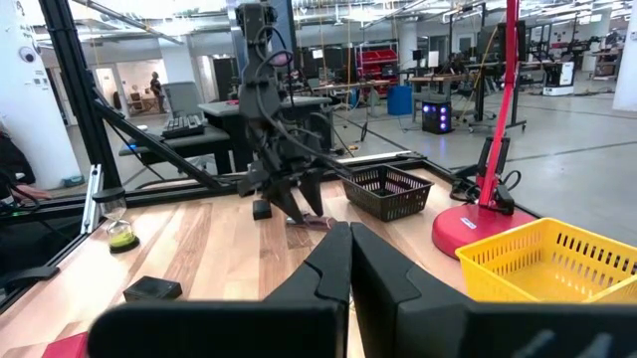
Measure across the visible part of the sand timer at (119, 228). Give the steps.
Actual size ≈ 10.6 cm
Endpoints: (107, 189), (127, 250)
Apparent size = √((127 - 107)² + (250 - 189)²) = 64 px
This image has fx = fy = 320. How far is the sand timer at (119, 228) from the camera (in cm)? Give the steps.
Distance = focal length × actual size / apparent size = 320 × 10.6 / 64 = 53.0 cm
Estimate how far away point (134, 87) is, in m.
3.840
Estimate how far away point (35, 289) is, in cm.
44.5
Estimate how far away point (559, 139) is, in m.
4.104
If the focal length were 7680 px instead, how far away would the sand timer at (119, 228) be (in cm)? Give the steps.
Distance = focal length × actual size / apparent size = 7680 × 10.6 / 64 = 1272.0 cm
